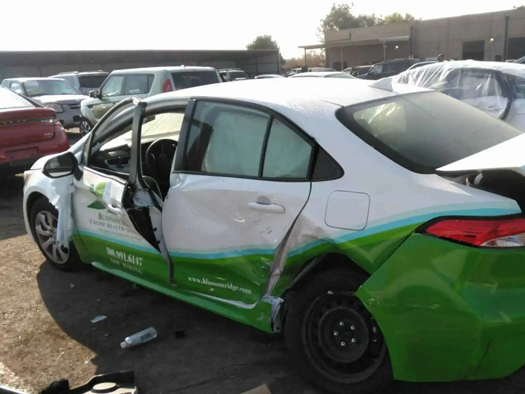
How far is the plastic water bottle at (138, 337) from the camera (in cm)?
367.8
